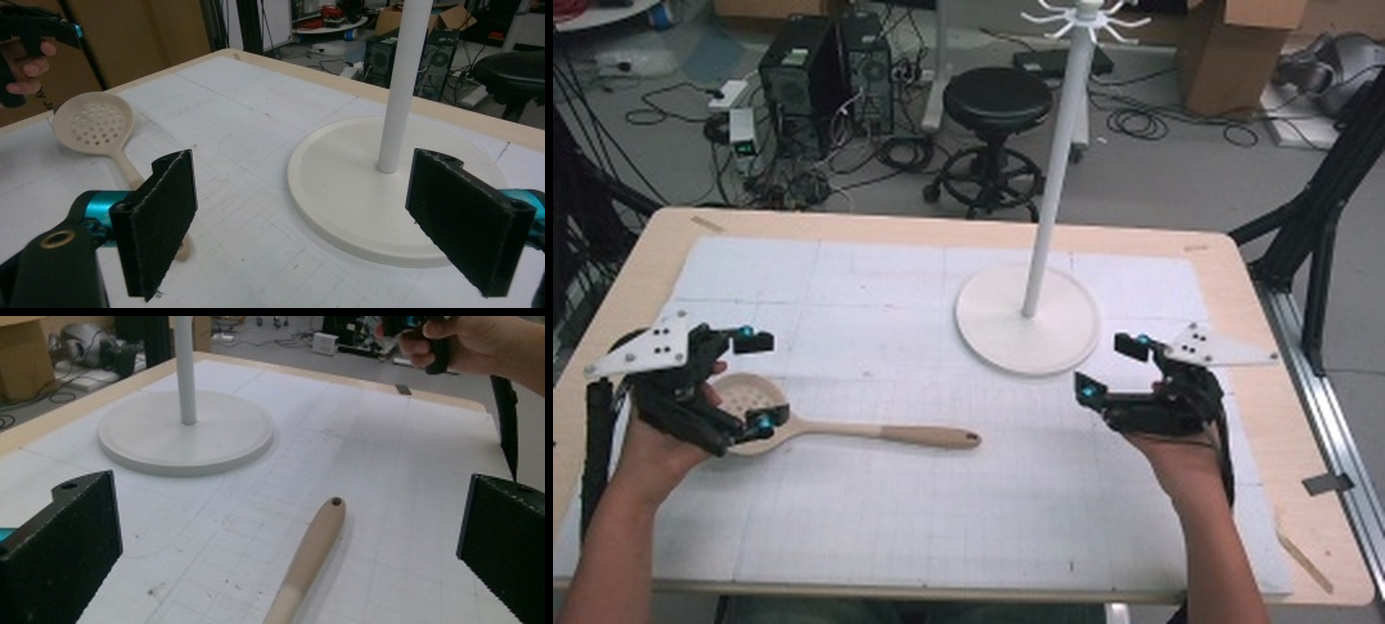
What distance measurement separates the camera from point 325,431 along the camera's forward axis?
0.48 meters

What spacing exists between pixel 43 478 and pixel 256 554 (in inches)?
8.89

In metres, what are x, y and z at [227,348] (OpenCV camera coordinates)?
(-0.383, -1.029, 3.077)

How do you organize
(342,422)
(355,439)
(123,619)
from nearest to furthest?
(123,619)
(355,439)
(342,422)

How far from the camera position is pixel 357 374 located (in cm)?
278.2

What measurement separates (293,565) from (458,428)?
37.1 cm

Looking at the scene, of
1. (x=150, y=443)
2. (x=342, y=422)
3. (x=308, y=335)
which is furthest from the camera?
(x=308, y=335)

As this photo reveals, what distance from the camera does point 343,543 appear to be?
0.30m

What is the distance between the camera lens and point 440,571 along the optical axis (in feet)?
0.94

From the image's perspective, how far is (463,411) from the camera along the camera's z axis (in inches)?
22.71

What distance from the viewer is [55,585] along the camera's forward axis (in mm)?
64

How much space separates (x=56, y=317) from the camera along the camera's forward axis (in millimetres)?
2496

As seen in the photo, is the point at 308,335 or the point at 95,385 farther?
the point at 308,335

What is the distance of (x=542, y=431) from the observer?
213.2 centimetres

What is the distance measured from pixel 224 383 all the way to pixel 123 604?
0.42 m

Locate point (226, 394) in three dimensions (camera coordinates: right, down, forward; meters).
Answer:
(-0.071, -0.116, 0.554)

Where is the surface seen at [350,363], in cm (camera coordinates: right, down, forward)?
(62.8, -85.9, 299.0)

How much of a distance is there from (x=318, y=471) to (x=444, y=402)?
32.8 centimetres

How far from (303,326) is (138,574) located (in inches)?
154.44

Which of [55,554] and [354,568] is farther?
[354,568]

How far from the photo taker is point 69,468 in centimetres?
36.0

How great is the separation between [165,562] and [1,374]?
6.850 ft

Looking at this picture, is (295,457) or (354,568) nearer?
(354,568)
